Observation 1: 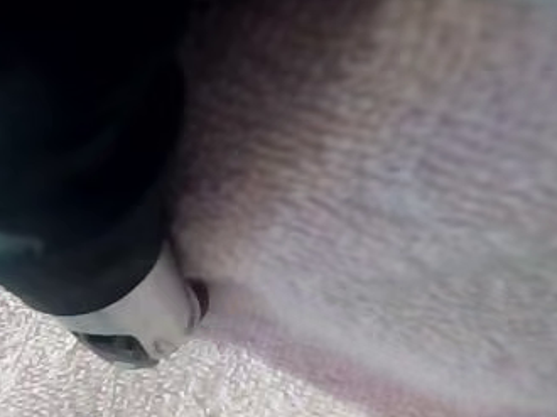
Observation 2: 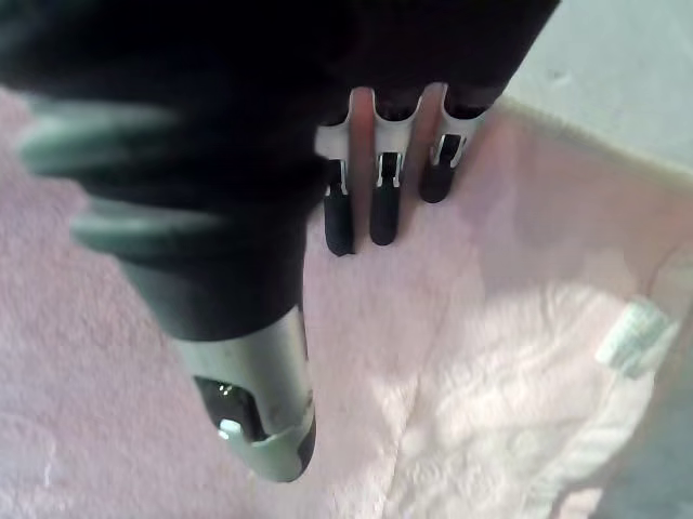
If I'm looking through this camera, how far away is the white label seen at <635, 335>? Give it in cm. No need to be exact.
18 centimeters
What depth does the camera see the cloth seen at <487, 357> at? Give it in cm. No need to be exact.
19 centimeters
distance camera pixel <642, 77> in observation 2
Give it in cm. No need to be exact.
15 centimeters
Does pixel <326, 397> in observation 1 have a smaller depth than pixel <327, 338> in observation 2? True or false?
True
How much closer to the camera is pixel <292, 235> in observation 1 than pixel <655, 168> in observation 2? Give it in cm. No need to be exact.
6 centimeters
